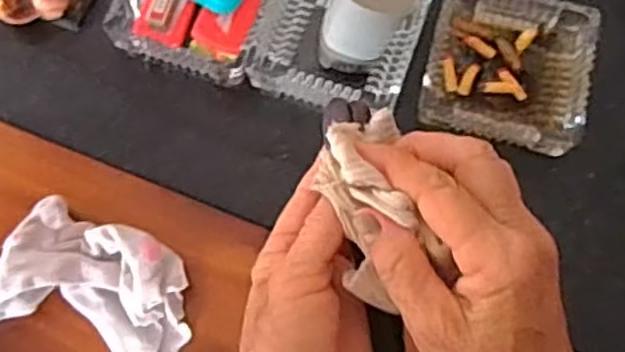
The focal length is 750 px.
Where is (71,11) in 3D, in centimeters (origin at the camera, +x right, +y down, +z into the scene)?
(-20.6, -14.0, 62.7)

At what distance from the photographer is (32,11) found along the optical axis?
62.5 cm

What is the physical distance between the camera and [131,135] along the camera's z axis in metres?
0.592

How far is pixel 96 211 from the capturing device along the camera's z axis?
0.575 m

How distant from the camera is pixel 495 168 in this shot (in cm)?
31.1

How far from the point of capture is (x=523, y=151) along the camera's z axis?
1.952ft

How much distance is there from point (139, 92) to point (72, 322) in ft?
0.611

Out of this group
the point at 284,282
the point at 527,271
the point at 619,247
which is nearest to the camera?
the point at 527,271

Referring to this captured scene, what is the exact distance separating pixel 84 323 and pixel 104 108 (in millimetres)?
171

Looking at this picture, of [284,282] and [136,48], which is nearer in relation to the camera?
[284,282]

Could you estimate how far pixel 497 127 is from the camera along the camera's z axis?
577 millimetres

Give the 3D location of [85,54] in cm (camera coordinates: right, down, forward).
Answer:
(-19.0, -10.2, 61.9)

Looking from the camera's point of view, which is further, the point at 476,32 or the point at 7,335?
the point at 476,32

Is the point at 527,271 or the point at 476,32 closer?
the point at 527,271

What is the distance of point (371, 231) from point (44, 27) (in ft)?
1.420

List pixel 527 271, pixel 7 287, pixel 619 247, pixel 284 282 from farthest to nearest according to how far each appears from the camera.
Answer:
pixel 619 247 → pixel 7 287 → pixel 284 282 → pixel 527 271

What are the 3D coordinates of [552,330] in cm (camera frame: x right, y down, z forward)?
(8.8, 5.7, 28.8)

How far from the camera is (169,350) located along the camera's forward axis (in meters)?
0.534

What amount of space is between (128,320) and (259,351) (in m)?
0.252

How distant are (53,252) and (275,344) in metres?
0.278

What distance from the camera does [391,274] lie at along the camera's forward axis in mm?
304

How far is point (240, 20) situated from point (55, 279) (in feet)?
0.791

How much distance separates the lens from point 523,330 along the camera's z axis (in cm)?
28.3
